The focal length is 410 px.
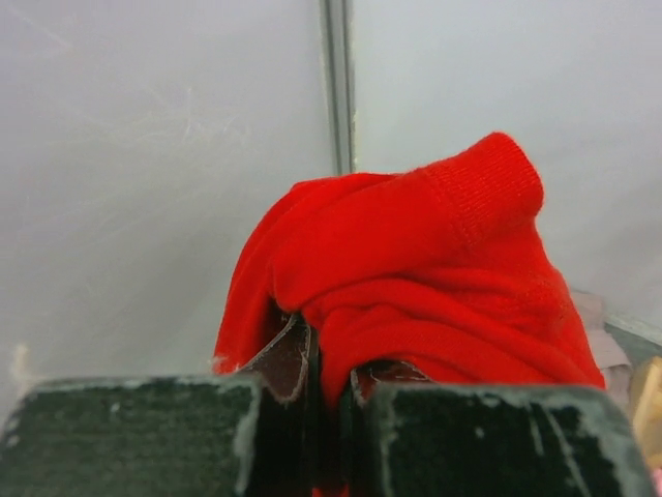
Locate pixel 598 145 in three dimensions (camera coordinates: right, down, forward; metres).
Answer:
(0.297, -0.116, 0.454)

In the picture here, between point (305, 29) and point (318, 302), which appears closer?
point (318, 302)

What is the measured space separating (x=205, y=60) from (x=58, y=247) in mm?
218

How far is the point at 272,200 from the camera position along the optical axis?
1.930 feet

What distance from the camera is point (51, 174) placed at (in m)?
0.311

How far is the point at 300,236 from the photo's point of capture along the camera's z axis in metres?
0.107

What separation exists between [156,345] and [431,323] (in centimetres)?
47.8

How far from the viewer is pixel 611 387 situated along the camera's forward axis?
52.4 cm

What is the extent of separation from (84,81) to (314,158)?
37.5 centimetres

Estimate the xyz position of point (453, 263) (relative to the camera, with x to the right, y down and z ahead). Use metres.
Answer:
(0.029, 0.004, 0.100)

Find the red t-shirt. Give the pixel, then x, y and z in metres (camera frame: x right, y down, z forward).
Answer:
[414, 270], at (0.019, 0.006, 0.101)

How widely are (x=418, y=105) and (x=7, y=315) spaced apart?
0.518 metres

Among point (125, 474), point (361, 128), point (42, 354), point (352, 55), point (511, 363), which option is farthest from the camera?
point (361, 128)

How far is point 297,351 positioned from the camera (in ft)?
0.294

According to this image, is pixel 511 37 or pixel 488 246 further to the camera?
pixel 511 37

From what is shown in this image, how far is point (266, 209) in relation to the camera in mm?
583

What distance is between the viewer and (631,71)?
39.1 centimetres

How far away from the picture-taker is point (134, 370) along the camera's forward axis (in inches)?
18.92
